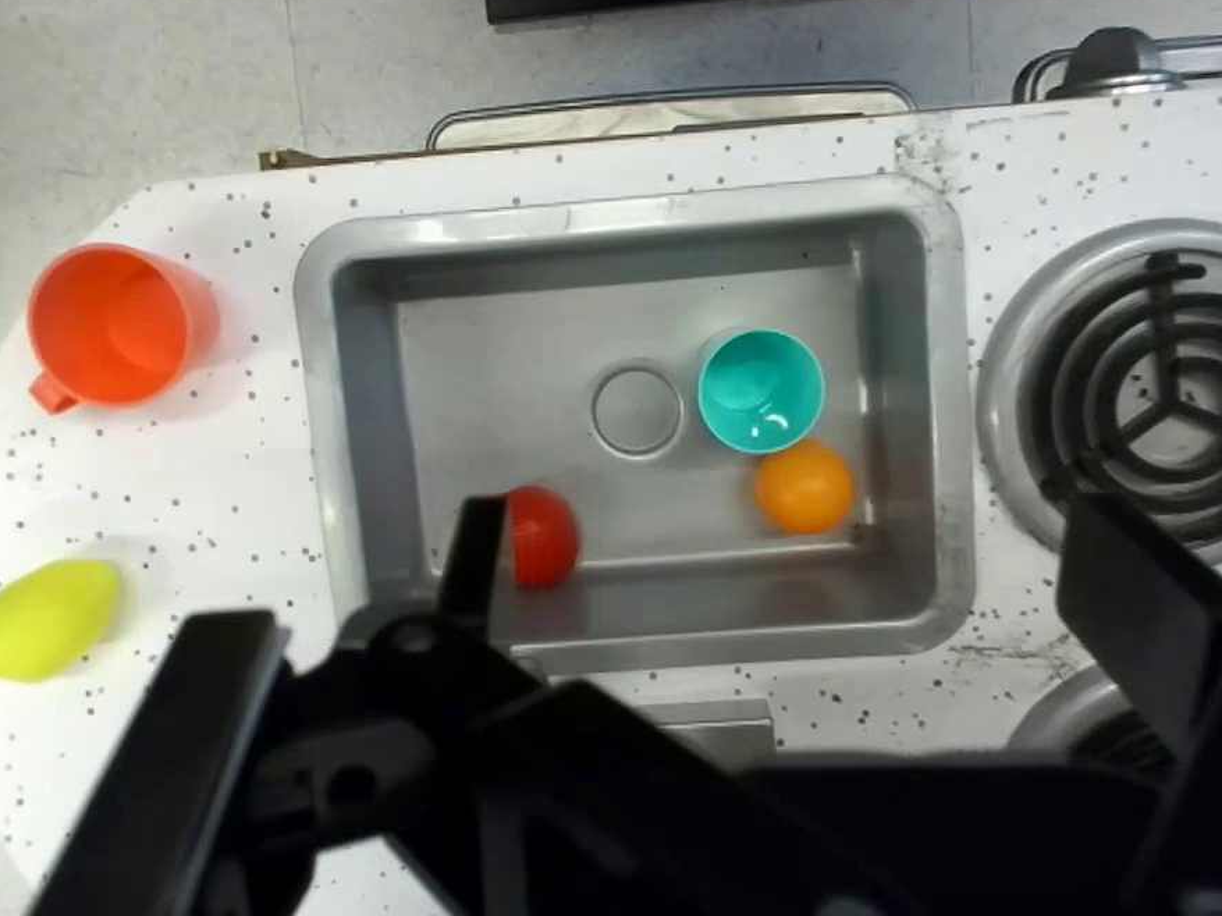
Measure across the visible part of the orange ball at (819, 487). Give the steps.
Actual span ≈ 4.1 cm
Endpoints: (755, 487), (855, 487)
Apparent span = 855 - 755 = 100 px
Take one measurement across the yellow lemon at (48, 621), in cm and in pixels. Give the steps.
Actual span ≈ 4.3 cm
Endpoints: (48, 564), (48, 680)
Apparent span = 680 - 564 = 116 px
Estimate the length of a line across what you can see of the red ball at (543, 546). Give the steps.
Actual span ≈ 4.4 cm
Endpoints: (538, 487), (548, 589)
Apparent span = sqrt((548 - 538)^2 + (589 - 487)^2) = 102 px
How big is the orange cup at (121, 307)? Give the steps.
Actual span ≈ 5.8 cm
Endpoints: (118, 245), (127, 408)
Apparent span = sqrt((127 - 118)^2 + (408 - 245)^2) = 163 px
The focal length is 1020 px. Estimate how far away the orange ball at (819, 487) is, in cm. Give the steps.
Distance = focal length * actual span / apparent span = 1020 * 4.1 / 100 = 41.8 cm
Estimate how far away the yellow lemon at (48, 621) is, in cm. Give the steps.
Distance = focal length * actual span / apparent span = 1020 * 4.3 / 116 = 37.8 cm
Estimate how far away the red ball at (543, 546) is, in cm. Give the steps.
Distance = focal length * actual span / apparent span = 1020 * 4.4 / 102 = 44.0 cm
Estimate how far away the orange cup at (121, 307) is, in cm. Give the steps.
Distance = focal length * actual span / apparent span = 1020 * 5.8 / 163 = 36.3 cm
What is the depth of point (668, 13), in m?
0.874
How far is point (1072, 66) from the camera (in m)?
0.419
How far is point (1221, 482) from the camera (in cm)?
36.8
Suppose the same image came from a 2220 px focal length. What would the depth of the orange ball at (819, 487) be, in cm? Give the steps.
Distance = focal length * actual span / apparent span = 2220 * 4.1 / 100 = 91.0 cm
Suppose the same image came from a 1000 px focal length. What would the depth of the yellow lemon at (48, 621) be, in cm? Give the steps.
Distance = focal length * actual span / apparent span = 1000 * 4.3 / 116 = 37.1 cm
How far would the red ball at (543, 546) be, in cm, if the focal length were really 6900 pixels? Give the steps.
Distance = focal length * actual span / apparent span = 6900 * 4.4 / 102 = 297.6 cm
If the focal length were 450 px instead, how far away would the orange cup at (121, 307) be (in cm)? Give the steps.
Distance = focal length * actual span / apparent span = 450 * 5.8 / 163 = 16.0 cm
